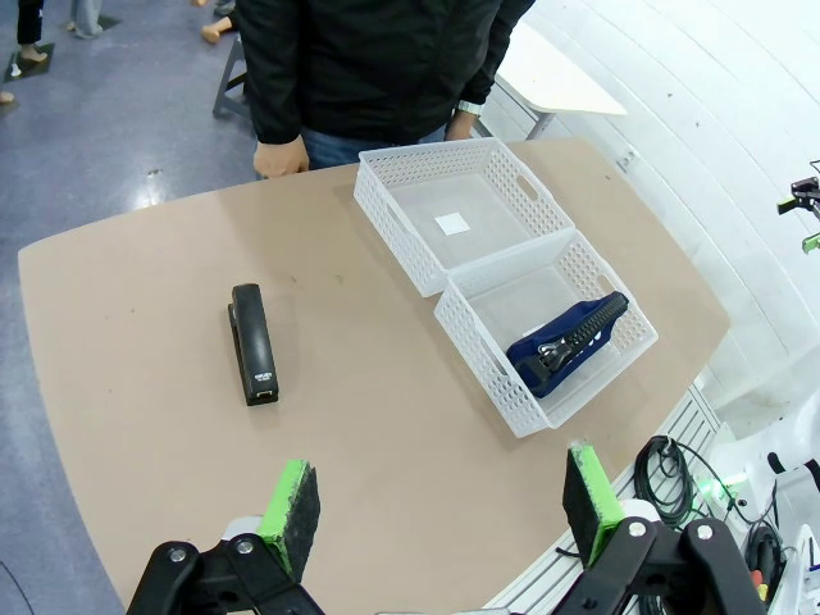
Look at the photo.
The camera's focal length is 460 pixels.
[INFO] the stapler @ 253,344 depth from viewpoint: 0.42 meters.
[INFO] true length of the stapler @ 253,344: 0.12 meters.
